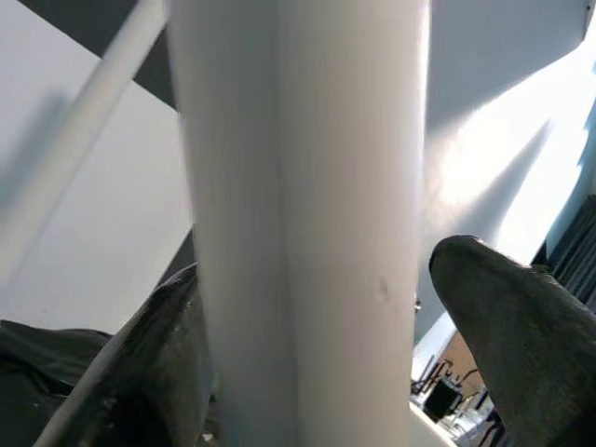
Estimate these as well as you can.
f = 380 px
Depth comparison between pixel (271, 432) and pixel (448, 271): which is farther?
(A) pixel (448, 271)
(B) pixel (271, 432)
(A)
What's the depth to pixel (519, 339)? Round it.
3 inches
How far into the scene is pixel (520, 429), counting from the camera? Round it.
3 inches
